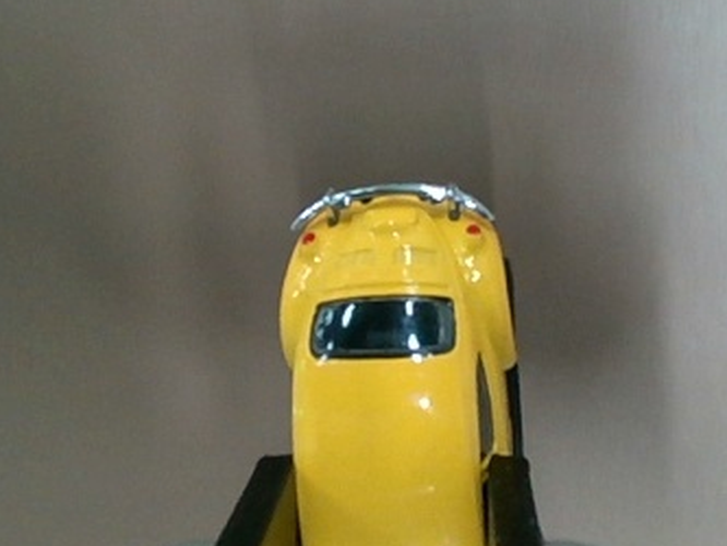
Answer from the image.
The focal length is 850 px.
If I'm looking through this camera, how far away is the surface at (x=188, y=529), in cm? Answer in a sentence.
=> In camera coordinates, the surface at (x=188, y=529) has a depth of 24 cm.
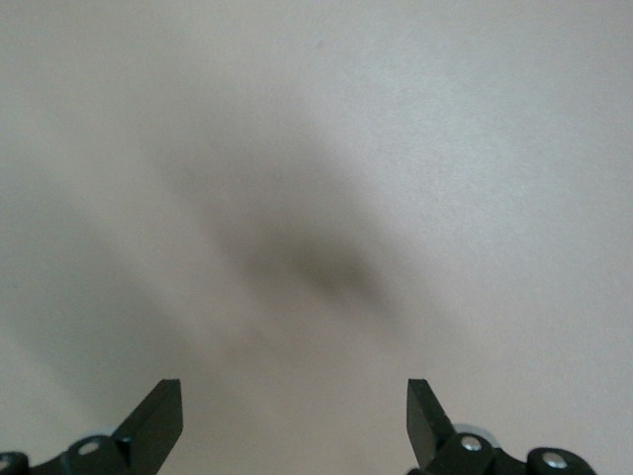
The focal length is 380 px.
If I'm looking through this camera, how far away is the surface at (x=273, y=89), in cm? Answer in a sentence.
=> In camera coordinates, the surface at (x=273, y=89) has a depth of 25 cm.
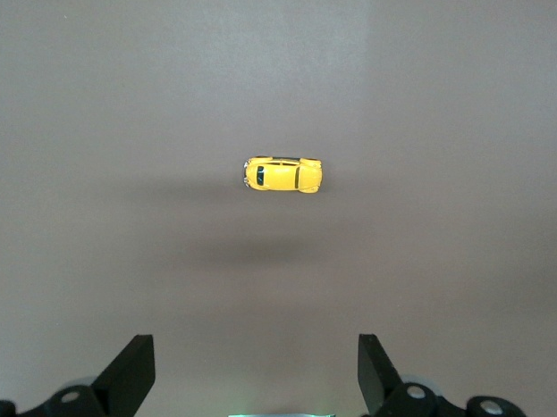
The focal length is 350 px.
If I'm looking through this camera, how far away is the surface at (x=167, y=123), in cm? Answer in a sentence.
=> In camera coordinates, the surface at (x=167, y=123) has a depth of 47 cm.
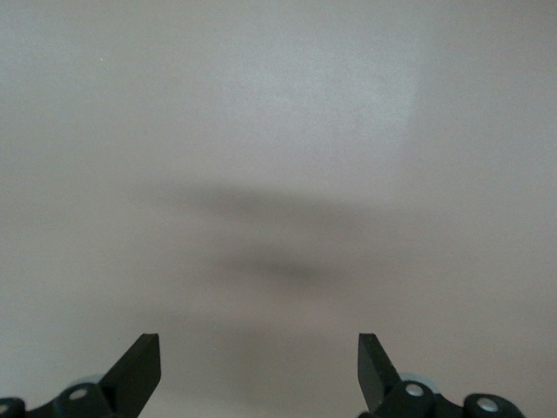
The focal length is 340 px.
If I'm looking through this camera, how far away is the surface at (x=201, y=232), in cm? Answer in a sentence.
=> In camera coordinates, the surface at (x=201, y=232) has a depth of 45 cm.
